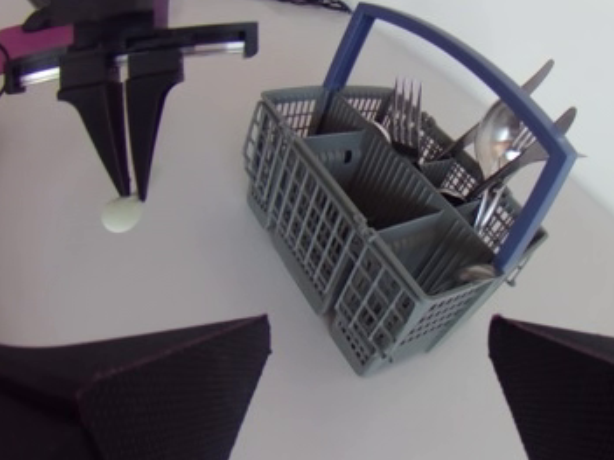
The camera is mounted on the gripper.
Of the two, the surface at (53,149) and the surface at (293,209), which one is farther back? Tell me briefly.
Farther: the surface at (53,149)
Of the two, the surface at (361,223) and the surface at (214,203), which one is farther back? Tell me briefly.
Farther: the surface at (214,203)
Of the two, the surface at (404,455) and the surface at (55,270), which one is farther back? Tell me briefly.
Farther: the surface at (55,270)
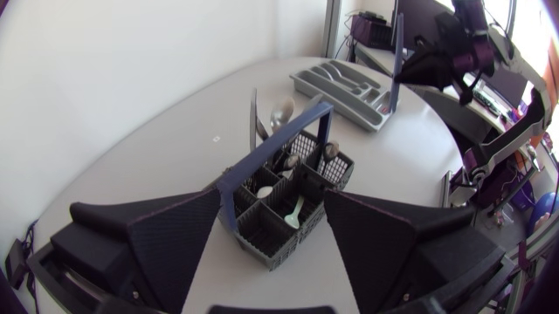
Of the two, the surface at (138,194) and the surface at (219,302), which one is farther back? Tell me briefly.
Farther: the surface at (138,194)
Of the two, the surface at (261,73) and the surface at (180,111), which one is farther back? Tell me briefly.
Farther: the surface at (261,73)
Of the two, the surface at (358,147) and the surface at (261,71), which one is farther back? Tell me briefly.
Farther: the surface at (261,71)
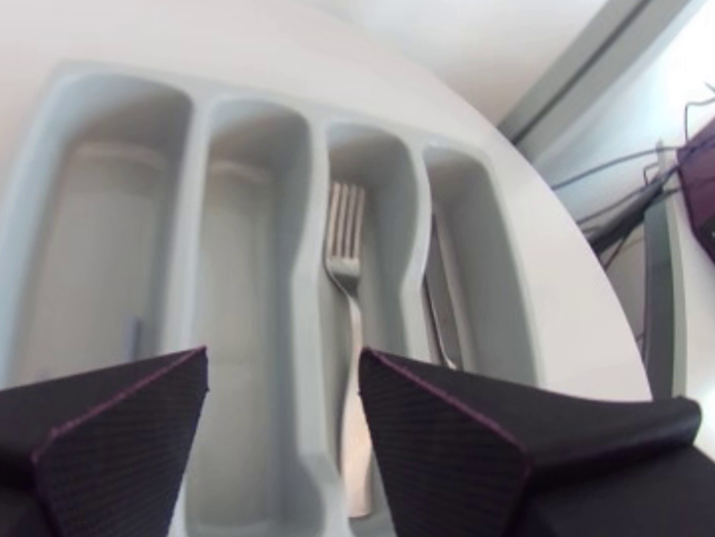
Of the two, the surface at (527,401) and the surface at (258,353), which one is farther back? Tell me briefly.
Farther: the surface at (258,353)
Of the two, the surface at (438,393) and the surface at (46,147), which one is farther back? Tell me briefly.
Farther: the surface at (46,147)
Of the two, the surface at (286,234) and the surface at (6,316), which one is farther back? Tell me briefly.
Farther: the surface at (286,234)
